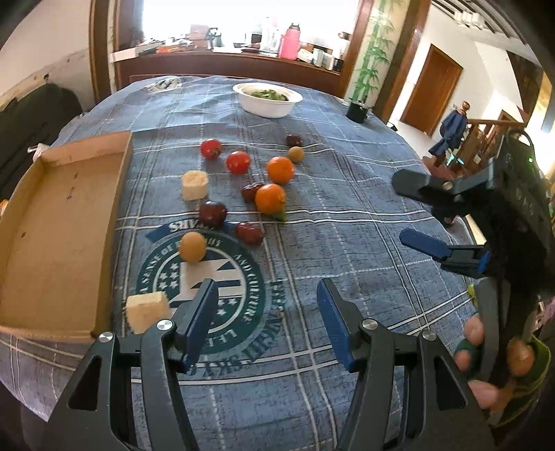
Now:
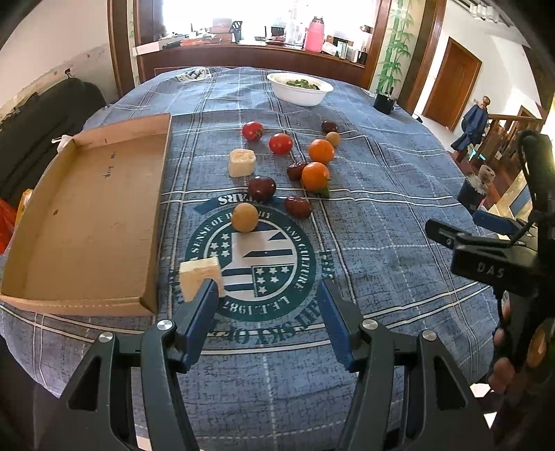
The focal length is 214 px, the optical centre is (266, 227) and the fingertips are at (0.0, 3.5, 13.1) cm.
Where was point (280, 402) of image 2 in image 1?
[229, 432]
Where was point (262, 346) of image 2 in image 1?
[209, 379]
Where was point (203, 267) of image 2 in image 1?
[146, 303]
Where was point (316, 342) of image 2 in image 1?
[264, 375]
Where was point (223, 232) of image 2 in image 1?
[172, 262]
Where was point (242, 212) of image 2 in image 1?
[189, 242]
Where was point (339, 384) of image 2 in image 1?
[288, 417]
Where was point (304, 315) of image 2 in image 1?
[251, 348]
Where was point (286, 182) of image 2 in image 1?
[241, 205]
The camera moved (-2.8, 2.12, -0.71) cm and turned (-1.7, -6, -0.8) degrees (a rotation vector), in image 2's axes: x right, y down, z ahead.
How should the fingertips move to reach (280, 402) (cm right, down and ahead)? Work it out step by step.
Same point in image 1: (229, 432)
Lens distortion: too large to triangulate
Depth by eye ≈ 11.2 cm
Right of the camera ≈ 1.0 cm
Down from the camera ≈ 12.3 cm
From the fingertips = (right, down, depth) - fingertips = (1.0, 12.3, 11.2) - (0.0, 3.5, 13.1) = (1.0, 8.8, -1.9) cm
Would the fingertips close on that exact spot? no
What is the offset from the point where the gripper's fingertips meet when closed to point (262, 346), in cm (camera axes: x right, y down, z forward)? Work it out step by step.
Same point in image 1: (209, 379)
Lens distortion: too large to triangulate
Depth by eye ≈ 14.2 cm
Right of the camera ≈ -0.4 cm
Down from the camera ≈ 8.9 cm
From the fingertips = (right, down, depth) - fingertips = (-0.4, 8.9, 14.2) - (0.0, 3.5, 13.1) = (-0.4, 5.4, 1.1) cm
Would the fingertips close on that exact spot? no
